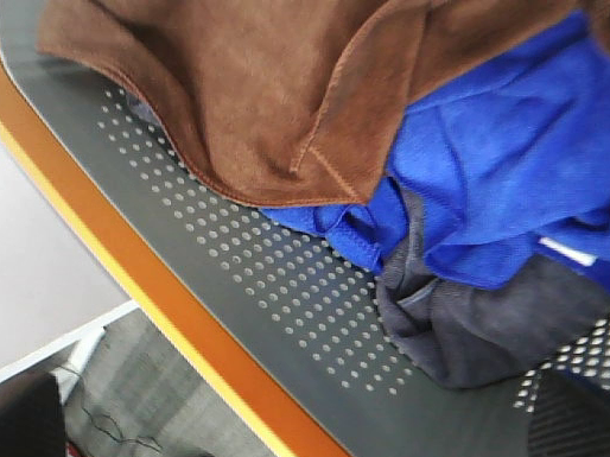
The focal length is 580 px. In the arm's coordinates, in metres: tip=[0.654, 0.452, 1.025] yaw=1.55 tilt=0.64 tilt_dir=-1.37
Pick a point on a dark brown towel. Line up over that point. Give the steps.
Dark brown towel: at (278, 96)
Where the gripper would land: (559, 159)
Gap right in the picture ≈ -0.140 m
Gap up in the picture ≈ 0.013 m
Picture right, in the arm's axes = (cos(yaw), sin(yaw)) = (cos(1.55), sin(1.55)) = (0.021, 1.000)
Picture up, in the arm's axes = (-sin(yaw), cos(yaw)) = (-1.000, 0.021)
Move = gap right × picture right + gap up × picture up = -0.140 × (0.021, 1.000) + 0.013 × (-1.000, 0.021) = (-0.016, -0.140) m
Goal = tip + move = (0.654, 0.452) + (-0.016, -0.140) = (0.638, 0.312) m
Distance to move = √((-0.016)² + (-0.140)²) = 0.141 m
Lined up before moving (within 0.02 m)? 0.141 ≥ 0.02, so no
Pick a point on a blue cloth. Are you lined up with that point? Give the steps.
Blue cloth: at (514, 166)
Where the gripper would land: (559, 159)
Gap right in the picture ≈ -0.019 m
Gap up in the picture ≈ -0.007 m
Picture right, in the arm's axes = (cos(yaw), sin(yaw)) = (cos(1.55), sin(1.55)) = (0.021, 1.000)
Picture up, in the arm's axes = (-sin(yaw), cos(yaw)) = (-1.000, 0.021)
Move = gap right × picture right + gap up × picture up = -0.019 × (0.021, 1.000) + (-0.007) × (-1.000, 0.021) = (0.007, -0.019) m
Goal = tip + move = (0.654, 0.452) + (0.007, -0.019) = (0.661, 0.433) m
Distance to move = √(0.007² + (-0.019)²) = 0.02025 m
Lined up (within 0.02 m)? 0.02025 ≥ 0.02, so no
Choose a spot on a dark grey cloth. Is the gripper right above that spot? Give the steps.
Dark grey cloth: at (478, 334)
Where the gripper would land: (559, 159)
Gap right in the picture ≈ -0.019 m
Gap up in the picture ≈ -0.103 m
Picture right, in the arm's axes = (cos(yaw), sin(yaw)) = (cos(1.55), sin(1.55)) = (0.021, 1.000)
Picture up, in the arm's axes = (-sin(yaw), cos(yaw)) = (-1.000, 0.021)
Move = gap right × picture right + gap up × picture up = -0.019 × (0.021, 1.000) + (-0.103) × (-1.000, 0.021) = (0.103, -0.021) m
Goal = tip + move = (0.654, 0.452) + (0.103, -0.021) = (0.757, 0.431) m
Distance to move = √(0.103² + (-0.021)²) = 0.105 m
Lined up (within 0.02 m)? 0.105 ≥ 0.02, so no
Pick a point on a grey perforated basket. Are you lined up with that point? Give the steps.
Grey perforated basket: at (278, 298)
Where the gripper would land: (559, 159)
Gap right in the picture ≈ -0.116 m
Gap up in the picture ≈ -0.090 m
Picture right, in the arm's axes = (cos(yaw), sin(yaw)) = (cos(1.55), sin(1.55)) = (0.021, 1.000)
Picture up, in the arm's axes = (-sin(yaw), cos(yaw)) = (-1.000, 0.021)
Move = gap right × picture right + gap up × picture up = -0.116 × (0.021, 1.000) + (-0.090) × (-1.000, 0.021) = (0.088, -0.118) m
Goal = tip + move = (0.654, 0.452) + (0.088, -0.118) = (0.742, 0.334) m
Distance to move = √(0.088² + (-0.118)²) = 0.147 m
Lined up (within 0.02 m)? 0.147 ≥ 0.02, so no
